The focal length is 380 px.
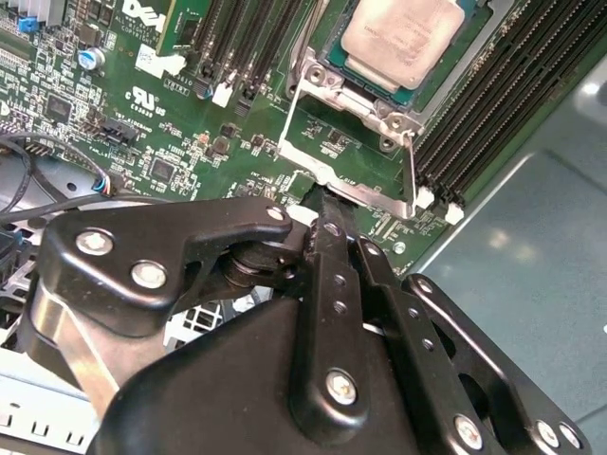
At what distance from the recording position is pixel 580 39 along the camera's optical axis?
0.556 feet

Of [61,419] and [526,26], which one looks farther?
[61,419]

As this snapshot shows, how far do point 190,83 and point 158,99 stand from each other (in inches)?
0.72

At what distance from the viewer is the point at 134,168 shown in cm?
20.9

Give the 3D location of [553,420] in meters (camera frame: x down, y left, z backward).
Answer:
(0.045, -0.058, -0.085)

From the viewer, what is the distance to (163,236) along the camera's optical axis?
0.079 m

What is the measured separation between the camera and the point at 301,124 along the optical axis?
194mm

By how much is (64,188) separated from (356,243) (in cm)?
19.5

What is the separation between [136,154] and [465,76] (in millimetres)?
174

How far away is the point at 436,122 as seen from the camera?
0.192 m

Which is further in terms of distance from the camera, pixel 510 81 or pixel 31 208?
pixel 31 208

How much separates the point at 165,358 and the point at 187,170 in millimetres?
163

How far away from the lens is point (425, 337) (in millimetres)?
87

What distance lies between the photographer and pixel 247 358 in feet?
0.217

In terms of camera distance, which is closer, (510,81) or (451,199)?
(510,81)

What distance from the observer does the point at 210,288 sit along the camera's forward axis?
0.341 feet

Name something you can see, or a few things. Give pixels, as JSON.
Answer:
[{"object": "cpu cover", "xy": [374, 195]}]

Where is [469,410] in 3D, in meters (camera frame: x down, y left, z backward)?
(0.035, -0.032, -0.071)
